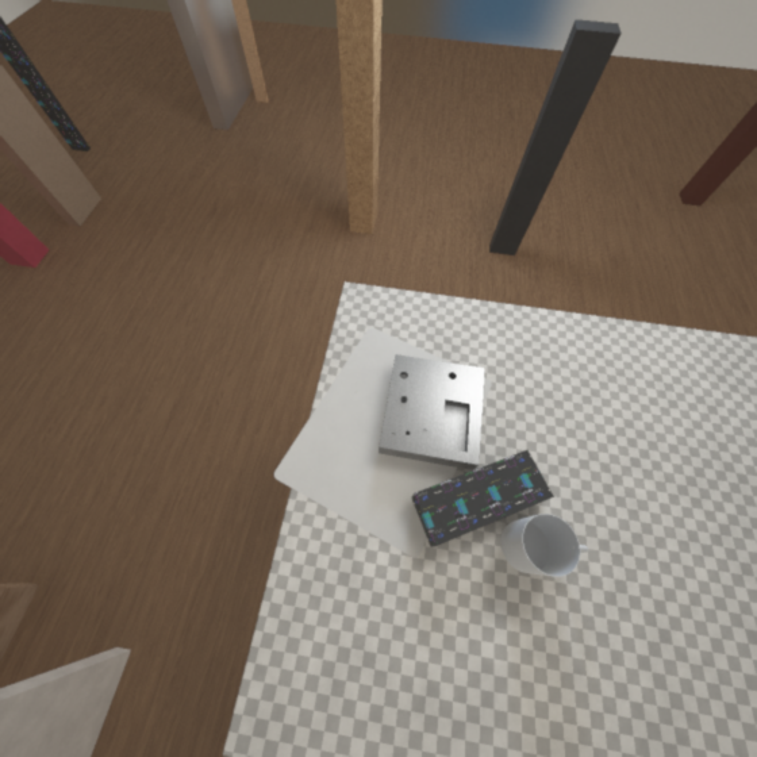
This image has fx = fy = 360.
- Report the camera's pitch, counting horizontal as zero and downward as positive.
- ~63 degrees
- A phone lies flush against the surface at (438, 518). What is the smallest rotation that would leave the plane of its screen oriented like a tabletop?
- ~0 degrees
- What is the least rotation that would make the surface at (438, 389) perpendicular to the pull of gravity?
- ~0 degrees
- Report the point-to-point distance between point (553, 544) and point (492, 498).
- ~14.1 cm
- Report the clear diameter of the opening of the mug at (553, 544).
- ~9.1 cm
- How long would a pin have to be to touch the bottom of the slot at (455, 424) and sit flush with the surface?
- ~2.7 cm
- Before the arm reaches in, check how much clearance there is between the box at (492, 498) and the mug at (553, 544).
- ~1.3 cm
